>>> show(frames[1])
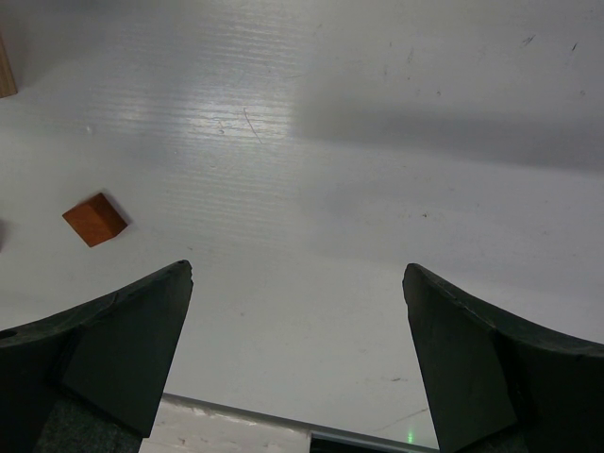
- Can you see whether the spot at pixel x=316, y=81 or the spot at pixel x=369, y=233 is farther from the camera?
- The spot at pixel x=369, y=233.
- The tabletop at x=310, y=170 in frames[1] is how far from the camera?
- 8.6 in.
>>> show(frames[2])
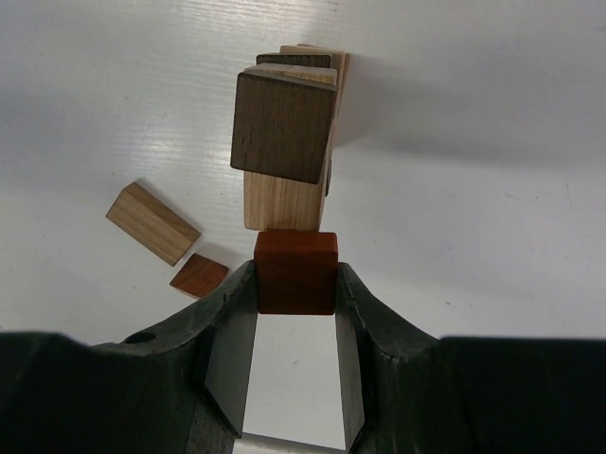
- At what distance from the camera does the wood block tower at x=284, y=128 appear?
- 4.4 in.
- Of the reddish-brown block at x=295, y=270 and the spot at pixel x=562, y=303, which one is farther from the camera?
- The spot at pixel x=562, y=303.
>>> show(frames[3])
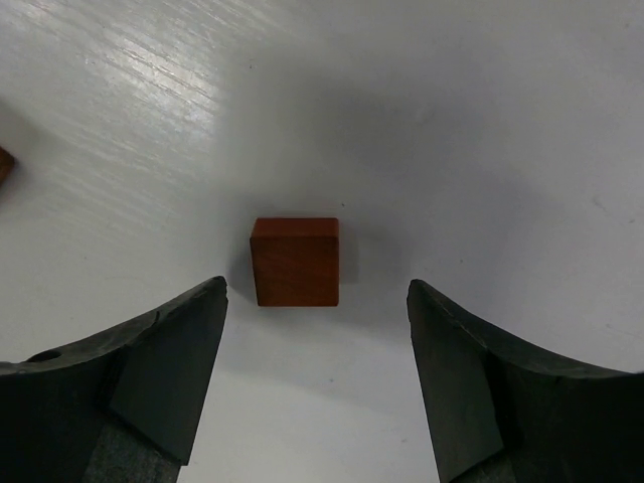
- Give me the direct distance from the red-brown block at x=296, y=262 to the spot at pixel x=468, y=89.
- 3.0 in.
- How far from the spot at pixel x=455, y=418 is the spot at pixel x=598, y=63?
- 4.3 in.
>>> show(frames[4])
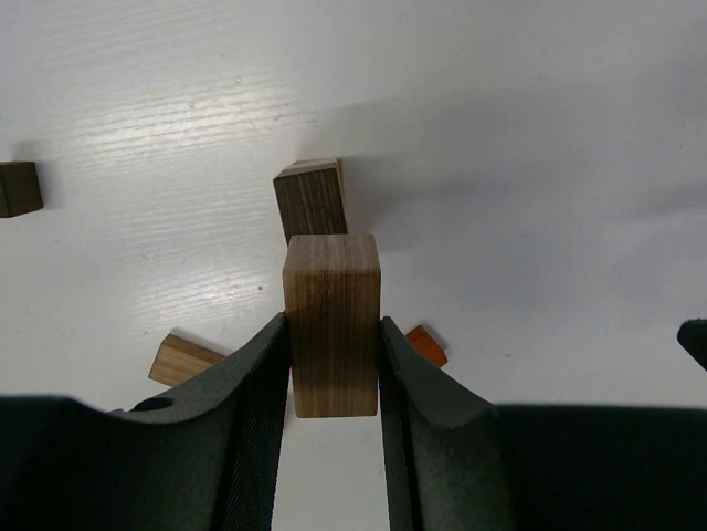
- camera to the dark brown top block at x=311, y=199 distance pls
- 8.0 in.
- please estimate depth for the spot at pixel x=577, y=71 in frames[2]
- 7.9 in.
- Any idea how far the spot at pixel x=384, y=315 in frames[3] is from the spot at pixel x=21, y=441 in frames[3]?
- 5.0 in.
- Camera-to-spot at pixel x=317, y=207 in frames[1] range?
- 9.1 in.
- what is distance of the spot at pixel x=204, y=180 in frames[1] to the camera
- 9.3 in.
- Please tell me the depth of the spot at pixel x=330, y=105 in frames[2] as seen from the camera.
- 4.2 in.
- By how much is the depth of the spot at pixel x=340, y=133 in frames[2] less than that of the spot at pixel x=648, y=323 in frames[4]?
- 3.2 in.
